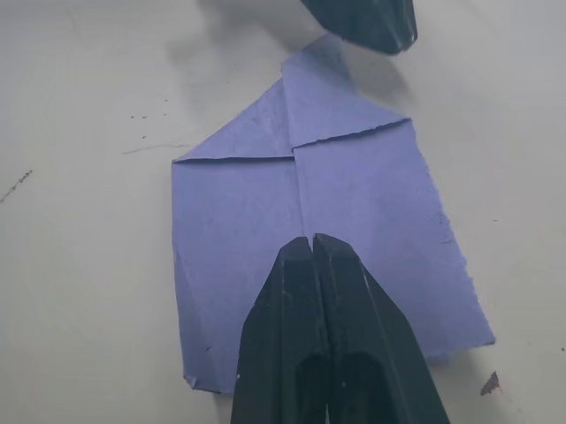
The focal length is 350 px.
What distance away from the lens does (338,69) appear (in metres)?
0.143

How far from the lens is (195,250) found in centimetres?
10.4

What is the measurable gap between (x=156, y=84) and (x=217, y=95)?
26 mm

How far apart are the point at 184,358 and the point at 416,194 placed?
8.5 cm

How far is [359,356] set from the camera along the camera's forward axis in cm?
5.8

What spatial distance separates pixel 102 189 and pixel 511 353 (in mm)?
133

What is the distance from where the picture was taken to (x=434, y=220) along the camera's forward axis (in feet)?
0.352

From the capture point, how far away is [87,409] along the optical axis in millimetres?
84

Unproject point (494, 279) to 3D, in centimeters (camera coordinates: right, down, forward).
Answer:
(6.3, 2.1, 10.2)

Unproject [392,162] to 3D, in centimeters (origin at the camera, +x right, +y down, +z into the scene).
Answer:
(3.8, -1.6, 12.0)

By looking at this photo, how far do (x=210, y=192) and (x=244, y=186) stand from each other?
1.1 cm

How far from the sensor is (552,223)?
0.374 feet

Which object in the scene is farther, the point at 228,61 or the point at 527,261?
the point at 228,61

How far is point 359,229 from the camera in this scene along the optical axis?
111 millimetres

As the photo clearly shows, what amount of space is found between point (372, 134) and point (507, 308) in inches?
2.76

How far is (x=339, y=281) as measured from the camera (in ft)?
0.230

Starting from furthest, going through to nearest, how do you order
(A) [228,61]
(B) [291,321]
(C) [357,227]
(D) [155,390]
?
(A) [228,61] → (C) [357,227] → (D) [155,390] → (B) [291,321]

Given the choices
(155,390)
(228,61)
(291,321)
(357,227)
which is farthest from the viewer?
(228,61)

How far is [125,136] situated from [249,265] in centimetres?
6.9

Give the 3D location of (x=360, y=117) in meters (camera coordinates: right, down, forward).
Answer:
(0.029, -0.035, 0.130)

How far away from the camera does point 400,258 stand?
103mm

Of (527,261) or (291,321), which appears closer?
(291,321)

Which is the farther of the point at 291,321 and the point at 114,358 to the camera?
the point at 114,358
